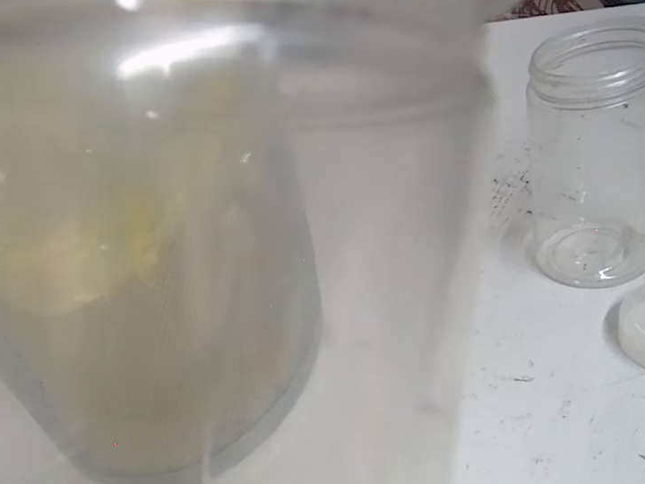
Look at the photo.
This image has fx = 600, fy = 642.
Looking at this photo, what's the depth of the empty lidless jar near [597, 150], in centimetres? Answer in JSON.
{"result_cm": 35.2}

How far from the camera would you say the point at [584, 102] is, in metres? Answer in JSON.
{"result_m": 0.339}

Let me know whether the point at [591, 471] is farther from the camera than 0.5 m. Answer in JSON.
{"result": false}

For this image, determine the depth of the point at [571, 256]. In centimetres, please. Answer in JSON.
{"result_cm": 39.3}

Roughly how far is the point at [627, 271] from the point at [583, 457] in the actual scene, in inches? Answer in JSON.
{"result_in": 4.5}

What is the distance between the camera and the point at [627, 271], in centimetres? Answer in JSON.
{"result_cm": 39.3}

